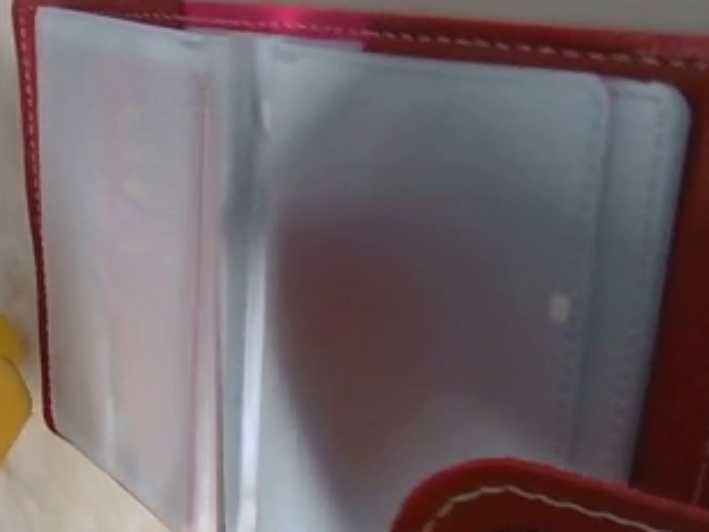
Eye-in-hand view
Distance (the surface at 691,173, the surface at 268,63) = 6.4 cm
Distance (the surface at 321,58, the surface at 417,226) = 2.8 cm
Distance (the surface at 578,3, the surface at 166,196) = 7.7 cm
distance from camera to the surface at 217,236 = 14.9 cm
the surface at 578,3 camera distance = 10.9 cm
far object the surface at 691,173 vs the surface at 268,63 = The surface at 268,63
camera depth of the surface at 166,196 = 15.7 cm
